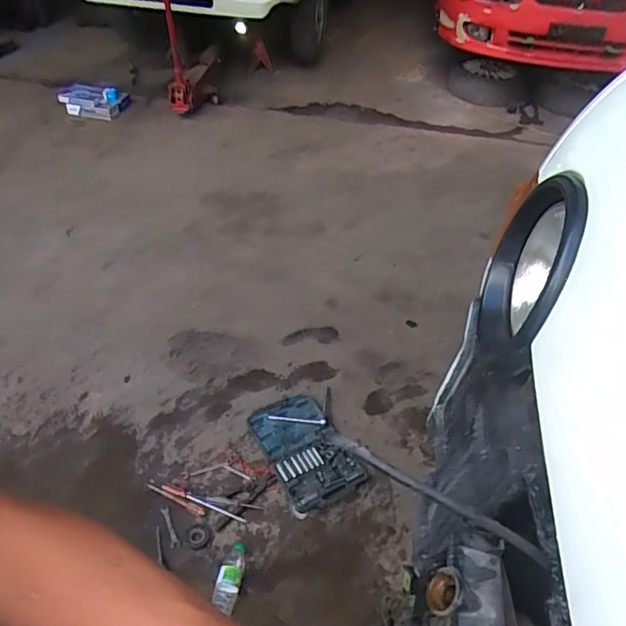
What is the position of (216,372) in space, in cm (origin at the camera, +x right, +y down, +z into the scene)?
(-32.8, 20.5, 174.3)

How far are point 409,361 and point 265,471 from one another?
2.166 ft

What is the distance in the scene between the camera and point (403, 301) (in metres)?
2.063

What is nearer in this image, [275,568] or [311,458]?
[275,568]

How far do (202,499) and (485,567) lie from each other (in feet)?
3.457

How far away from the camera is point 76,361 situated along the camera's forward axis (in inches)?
65.91

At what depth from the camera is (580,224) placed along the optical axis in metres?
0.483

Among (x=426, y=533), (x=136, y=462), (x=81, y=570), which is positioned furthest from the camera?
(x=136, y=462)

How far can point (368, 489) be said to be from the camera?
1.493 m

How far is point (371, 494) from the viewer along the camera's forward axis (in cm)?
148.7

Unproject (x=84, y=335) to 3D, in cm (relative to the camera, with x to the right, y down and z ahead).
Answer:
(-82.1, 8.3, 184.0)

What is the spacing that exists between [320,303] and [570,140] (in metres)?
1.367

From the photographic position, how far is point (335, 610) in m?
1.273

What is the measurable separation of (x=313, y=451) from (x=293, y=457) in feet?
0.201

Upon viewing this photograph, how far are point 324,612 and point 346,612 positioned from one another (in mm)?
55

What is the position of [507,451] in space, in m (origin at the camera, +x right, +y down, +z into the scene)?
(0.211, 0.150, 0.551)

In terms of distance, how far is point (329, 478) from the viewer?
146.9cm

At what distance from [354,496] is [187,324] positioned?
0.858 metres

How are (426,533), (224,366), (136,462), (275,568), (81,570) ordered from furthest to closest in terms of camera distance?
(224,366) > (136,462) > (275,568) > (426,533) > (81,570)

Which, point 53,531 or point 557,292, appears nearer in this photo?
point 53,531

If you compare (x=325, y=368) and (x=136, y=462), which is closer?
(x=136, y=462)

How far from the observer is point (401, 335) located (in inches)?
74.41

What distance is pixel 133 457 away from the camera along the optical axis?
4.898ft
